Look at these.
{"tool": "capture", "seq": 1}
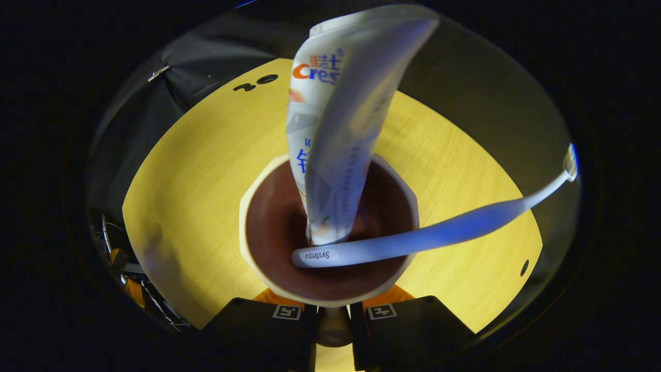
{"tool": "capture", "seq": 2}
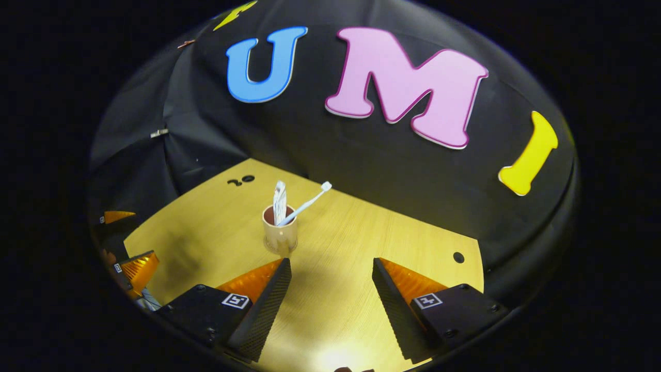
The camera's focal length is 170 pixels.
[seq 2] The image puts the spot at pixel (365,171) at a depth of 46.9 centimeters.
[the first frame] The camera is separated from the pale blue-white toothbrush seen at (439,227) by 4.4 centimeters.
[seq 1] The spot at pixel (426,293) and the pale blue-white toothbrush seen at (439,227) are 20.0 centimeters apart.
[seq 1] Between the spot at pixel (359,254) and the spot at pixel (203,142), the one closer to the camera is the spot at pixel (359,254).
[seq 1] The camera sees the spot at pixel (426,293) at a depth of 15.0 centimeters.
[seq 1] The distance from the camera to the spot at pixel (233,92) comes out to 26.8 centimeters.
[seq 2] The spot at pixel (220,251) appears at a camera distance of 31.8 centimeters.
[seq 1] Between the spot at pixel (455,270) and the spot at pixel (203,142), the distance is 47.6 centimeters.
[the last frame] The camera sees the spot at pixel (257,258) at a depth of 33.5 centimeters.
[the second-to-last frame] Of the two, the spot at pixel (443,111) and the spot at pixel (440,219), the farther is the spot at pixel (443,111).
